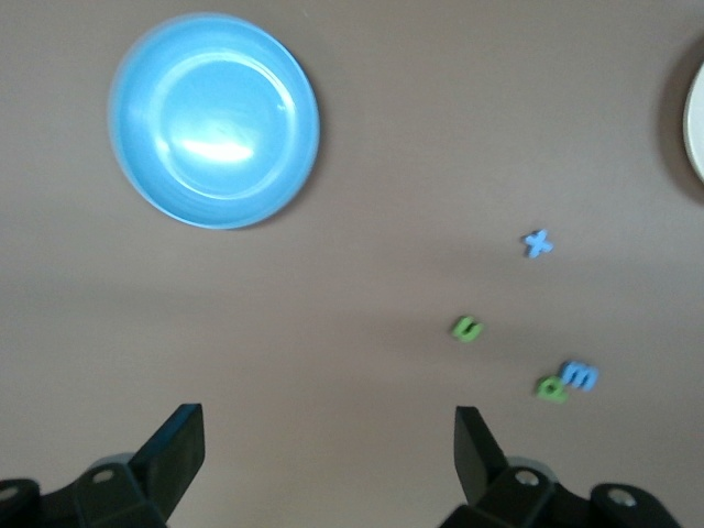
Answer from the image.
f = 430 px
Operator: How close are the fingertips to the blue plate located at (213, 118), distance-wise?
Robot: 365 mm
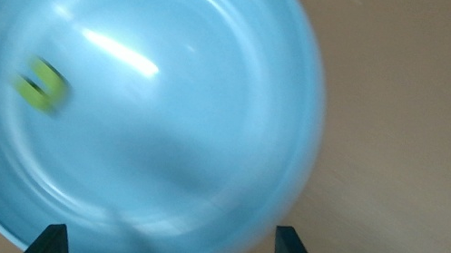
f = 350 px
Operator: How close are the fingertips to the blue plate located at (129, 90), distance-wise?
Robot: 89 mm
